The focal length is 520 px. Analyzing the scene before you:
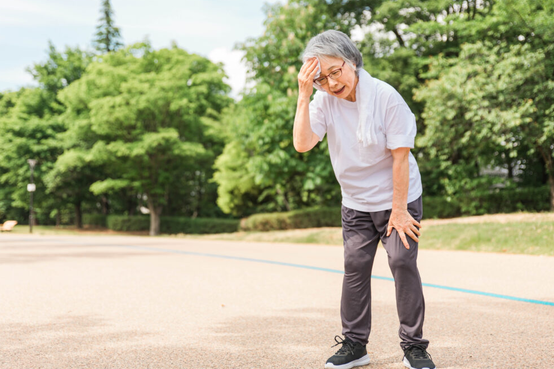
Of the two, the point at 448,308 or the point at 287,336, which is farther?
the point at 448,308

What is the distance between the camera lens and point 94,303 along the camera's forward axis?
16.5 feet

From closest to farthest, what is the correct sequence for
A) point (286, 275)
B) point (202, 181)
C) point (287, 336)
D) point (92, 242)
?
point (287, 336) → point (286, 275) → point (92, 242) → point (202, 181)

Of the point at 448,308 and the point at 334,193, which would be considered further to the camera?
the point at 334,193

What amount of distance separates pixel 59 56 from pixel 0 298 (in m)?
36.5

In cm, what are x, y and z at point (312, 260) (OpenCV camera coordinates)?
(66, 141, 972)

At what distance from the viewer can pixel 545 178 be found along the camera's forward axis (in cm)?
2111

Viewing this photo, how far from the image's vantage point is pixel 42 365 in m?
2.89

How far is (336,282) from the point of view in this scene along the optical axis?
6.38 metres

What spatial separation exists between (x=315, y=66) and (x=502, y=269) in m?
5.99

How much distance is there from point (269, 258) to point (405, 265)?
7.53 metres

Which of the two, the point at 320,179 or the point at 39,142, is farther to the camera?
the point at 39,142

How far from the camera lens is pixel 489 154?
62.1ft

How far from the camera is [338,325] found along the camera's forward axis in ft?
12.9

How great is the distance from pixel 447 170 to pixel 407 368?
17.9m

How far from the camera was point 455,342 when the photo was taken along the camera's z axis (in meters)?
3.33

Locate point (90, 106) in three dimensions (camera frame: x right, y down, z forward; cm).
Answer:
(-961, -402, 2686)

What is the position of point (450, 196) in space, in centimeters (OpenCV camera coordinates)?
(632, 44, 1890)

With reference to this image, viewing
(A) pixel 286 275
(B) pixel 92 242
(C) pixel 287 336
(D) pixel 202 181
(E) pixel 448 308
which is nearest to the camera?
(C) pixel 287 336

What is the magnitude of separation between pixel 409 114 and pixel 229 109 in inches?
1091

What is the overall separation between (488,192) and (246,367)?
1724cm

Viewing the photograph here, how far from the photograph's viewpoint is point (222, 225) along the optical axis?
26.8 meters

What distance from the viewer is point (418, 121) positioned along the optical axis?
20.9m
